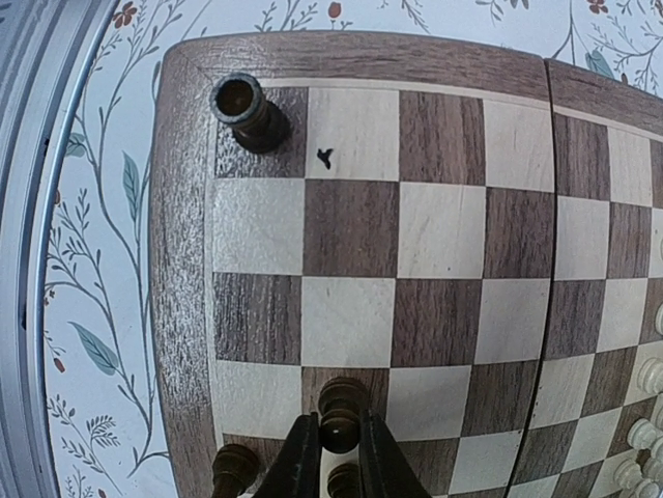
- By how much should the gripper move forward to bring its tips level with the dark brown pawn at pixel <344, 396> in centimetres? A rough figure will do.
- Approximately 1 centimeter.
